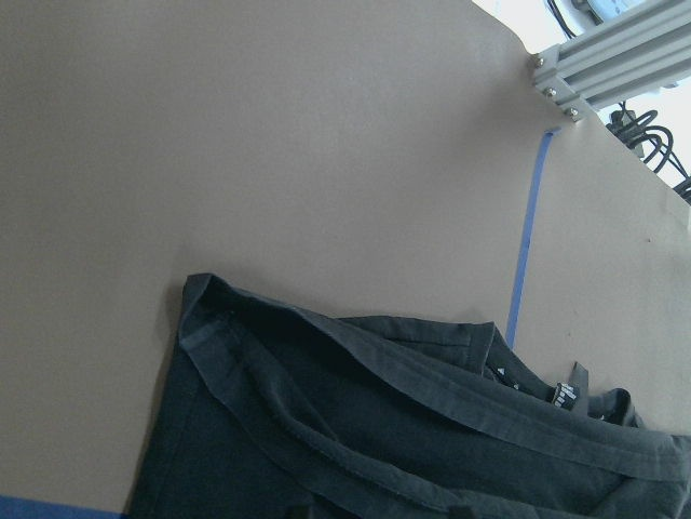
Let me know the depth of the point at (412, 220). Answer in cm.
From the viewpoint of this photo, the point at (412, 220) is 34.3 cm away.
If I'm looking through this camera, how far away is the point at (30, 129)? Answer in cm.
Relative to the camera, the point at (30, 129) sits at a depth of 22.3 cm.
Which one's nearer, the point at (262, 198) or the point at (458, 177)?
From the camera's viewpoint, the closer of the point at (262, 198) and the point at (458, 177) is the point at (262, 198).
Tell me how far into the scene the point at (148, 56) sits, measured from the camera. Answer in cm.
The range from the camera to the point at (148, 56) is 25.5 cm.
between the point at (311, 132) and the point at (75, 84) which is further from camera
Of the two, the point at (311, 132) and the point at (75, 84), the farther is the point at (311, 132).
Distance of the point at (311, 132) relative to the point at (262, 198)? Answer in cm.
Straight-line distance, the point at (262, 198) to the point at (311, 132): 5.5 cm.
